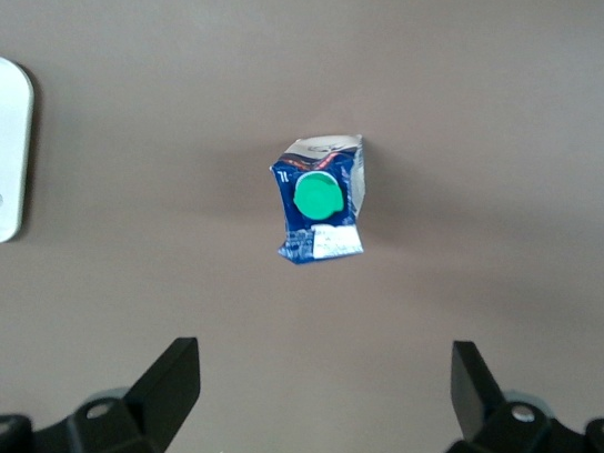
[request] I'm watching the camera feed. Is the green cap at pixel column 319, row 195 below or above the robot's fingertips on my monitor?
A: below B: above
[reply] B
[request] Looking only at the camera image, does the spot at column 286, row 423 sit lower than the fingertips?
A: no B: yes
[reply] B
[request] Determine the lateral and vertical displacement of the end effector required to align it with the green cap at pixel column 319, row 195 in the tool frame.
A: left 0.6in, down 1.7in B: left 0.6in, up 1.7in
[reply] B
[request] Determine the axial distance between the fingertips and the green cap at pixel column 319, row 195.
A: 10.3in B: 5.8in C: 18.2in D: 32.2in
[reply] B
